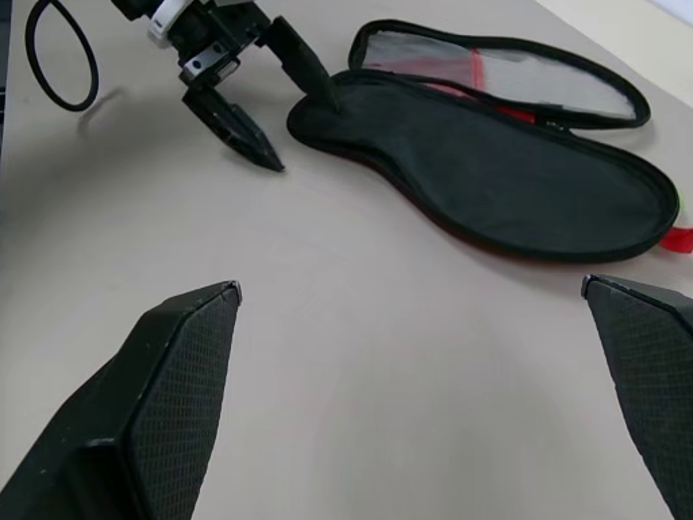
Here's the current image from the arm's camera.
What's the camera's distance to pixel (451, 457)? (Unit: inches) Number only. -> 9.1
What is the Euclidean distance between pixel (650, 409) and pixel (214, 260)? (Unit: inches) Number only. -> 9.7
Does pixel (246, 153) lie farther from the camera than pixel (214, 260)? Write 1 for yes and 0 for no. -> 1
Does pixel (180, 212) appear deeper in the image than pixel (650, 409)? Write 1 for yes and 0 for no. -> 1
Distance of pixel (628, 146) from the lens? (Unit: inches) Number only. -> 17.3
